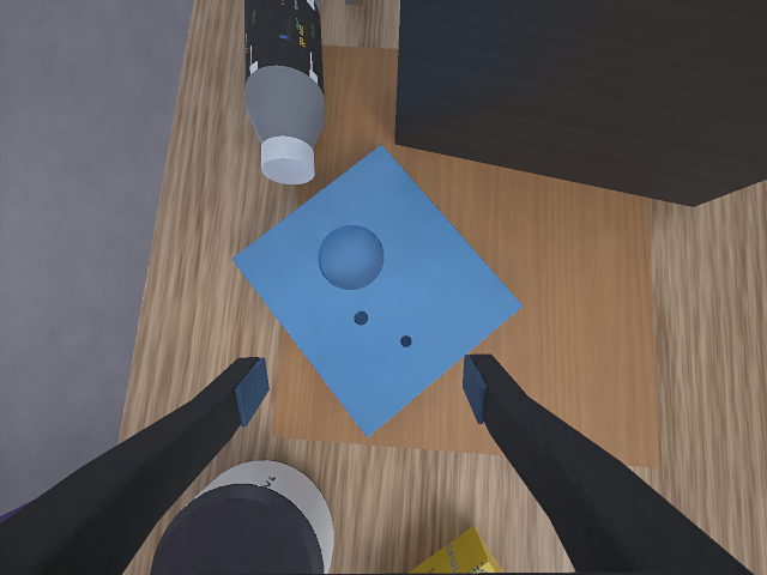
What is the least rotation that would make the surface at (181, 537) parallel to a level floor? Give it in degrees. 0 deg
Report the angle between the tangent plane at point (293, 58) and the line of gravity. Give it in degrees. 62 deg
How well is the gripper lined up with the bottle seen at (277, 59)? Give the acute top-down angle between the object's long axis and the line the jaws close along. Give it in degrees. 87 deg
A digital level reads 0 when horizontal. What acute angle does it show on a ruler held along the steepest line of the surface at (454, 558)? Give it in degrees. 90 deg
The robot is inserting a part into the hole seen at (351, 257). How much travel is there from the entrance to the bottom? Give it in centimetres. 1 centimeter
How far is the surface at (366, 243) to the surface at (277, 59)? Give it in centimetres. 11 centimeters
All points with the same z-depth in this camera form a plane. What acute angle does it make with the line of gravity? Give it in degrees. 83 deg
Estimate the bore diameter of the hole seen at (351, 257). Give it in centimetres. 4 centimeters
